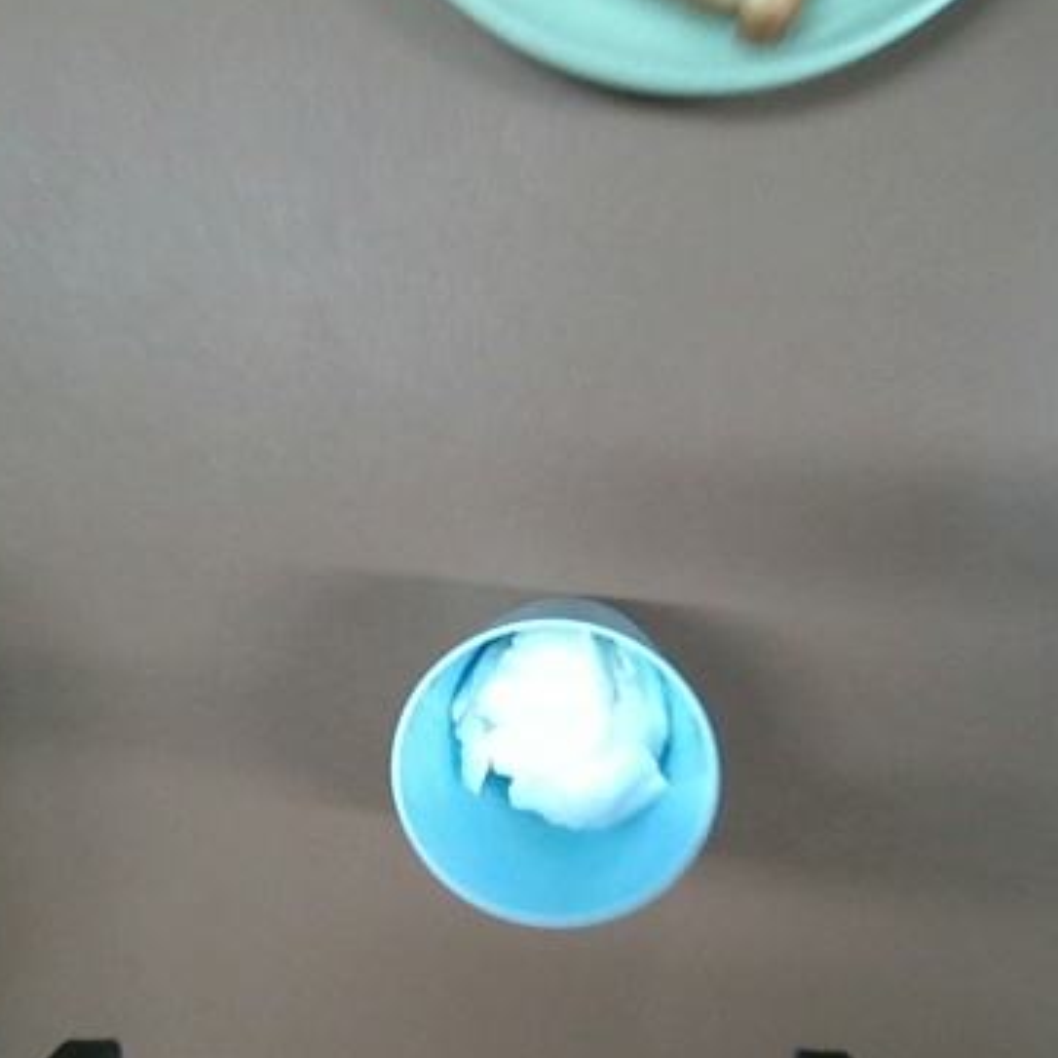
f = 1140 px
depth of the cup (mm): 295
the cup real width (mm): 84
